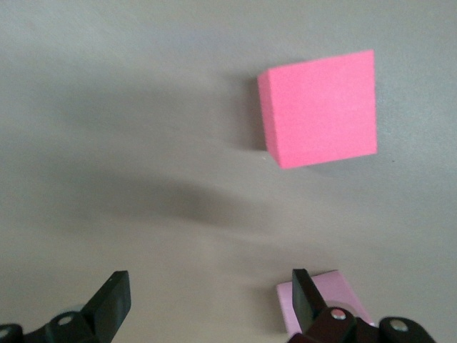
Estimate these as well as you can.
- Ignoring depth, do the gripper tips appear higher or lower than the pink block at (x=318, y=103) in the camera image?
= lower
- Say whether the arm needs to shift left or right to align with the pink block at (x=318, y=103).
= right
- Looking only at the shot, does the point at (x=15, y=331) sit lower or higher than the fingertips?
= lower
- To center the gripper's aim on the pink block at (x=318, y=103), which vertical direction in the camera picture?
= up
